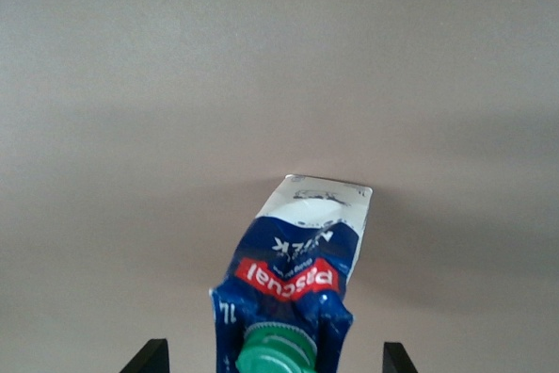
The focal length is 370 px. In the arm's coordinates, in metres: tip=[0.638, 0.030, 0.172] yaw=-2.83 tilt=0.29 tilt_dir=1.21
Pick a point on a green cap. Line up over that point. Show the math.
Green cap: at (277, 358)
Going straight down, the gripper lands at: (279, 350)
Gap right in the image ≈ 0.006 m
Gap up in the image ≈ 0.019 m (as if seen from straight overhead; perspective puts the point's pixel below the landing spot)
Image right, in the arm's axes = (cos(yaw), sin(yaw)) = (cos(-2.83), sin(-2.83)) = (-0.952, -0.307)
Image up, in the arm's axes = (-sin(yaw), cos(yaw)) = (0.307, -0.952)
Move = gap right × image right + gap up × image up = 0.006 × (-0.952, -0.307) + 0.019 × (0.307, -0.952) = (0.000, -0.020) m
Target = tip + move = (0.638, 0.030) + (0.000, -0.020) = (0.638, 0.010) m
Length of the move = √(0.000² + (-0.020)²) = 0.02000 m
Lined up already (within 0.02 m)? 0.02000 ≥ 0.02, so no
